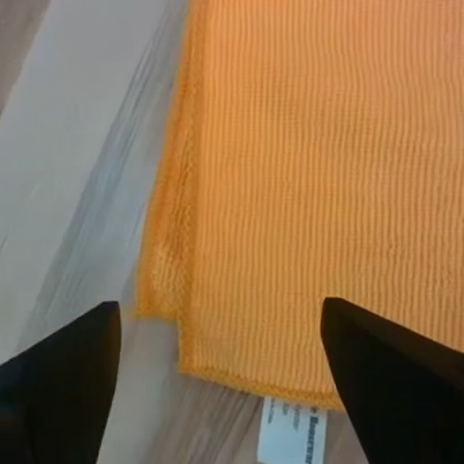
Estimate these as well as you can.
Query: am i left of the white label
Result: yes
Query: From the wrist camera's point of view, how high or low is the white label relative to the gripper's aim?
Result: 5.5 centimetres down
Query: What advance is still needed to bring the fingertips level with the white label?
Result: 1.9 centimetres
